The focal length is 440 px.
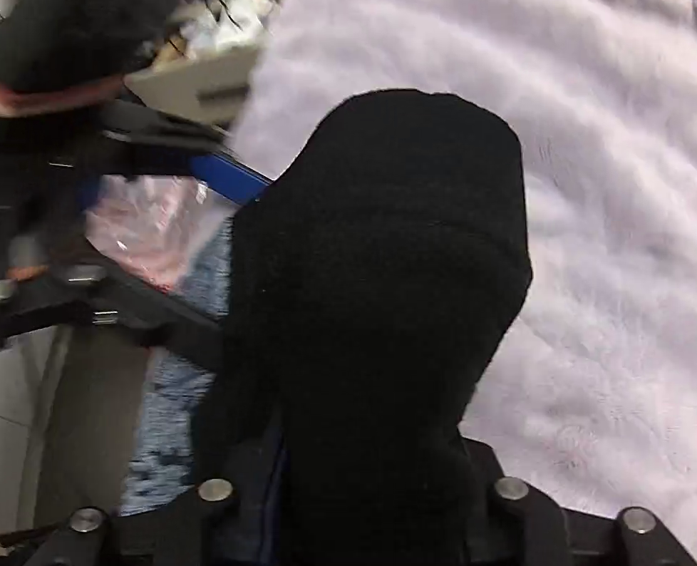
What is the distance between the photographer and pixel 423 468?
80 millimetres

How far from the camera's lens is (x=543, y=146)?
177mm

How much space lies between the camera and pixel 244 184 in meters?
0.188

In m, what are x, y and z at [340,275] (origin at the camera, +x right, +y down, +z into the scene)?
(-0.002, -0.001, 0.086)

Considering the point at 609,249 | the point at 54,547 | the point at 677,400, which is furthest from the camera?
the point at 609,249

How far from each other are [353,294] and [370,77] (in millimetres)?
184

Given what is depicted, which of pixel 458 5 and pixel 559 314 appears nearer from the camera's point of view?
pixel 559 314

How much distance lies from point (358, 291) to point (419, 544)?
2.10 inches

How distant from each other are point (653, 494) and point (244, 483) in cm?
12.6

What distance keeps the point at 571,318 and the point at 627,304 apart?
2.4 centimetres

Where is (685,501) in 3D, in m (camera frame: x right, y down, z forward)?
(0.112, 0.072, 0.100)

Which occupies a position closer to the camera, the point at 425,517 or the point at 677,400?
the point at 425,517

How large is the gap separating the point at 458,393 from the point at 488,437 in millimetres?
59

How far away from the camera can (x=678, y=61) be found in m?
0.175

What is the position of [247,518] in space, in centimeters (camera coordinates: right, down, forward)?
(-2.0, 4.5, 7.4)

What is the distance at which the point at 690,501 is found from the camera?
9.9 centimetres

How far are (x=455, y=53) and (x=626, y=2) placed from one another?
0.133 m

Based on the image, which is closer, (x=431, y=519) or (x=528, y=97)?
(x=431, y=519)

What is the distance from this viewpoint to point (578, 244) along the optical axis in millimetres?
153

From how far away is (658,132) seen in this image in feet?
0.532

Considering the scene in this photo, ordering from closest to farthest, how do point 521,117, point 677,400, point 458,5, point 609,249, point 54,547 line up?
point 54,547 → point 677,400 → point 609,249 → point 521,117 → point 458,5

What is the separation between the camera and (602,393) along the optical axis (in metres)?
0.127

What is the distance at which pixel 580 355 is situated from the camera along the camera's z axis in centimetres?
13.5
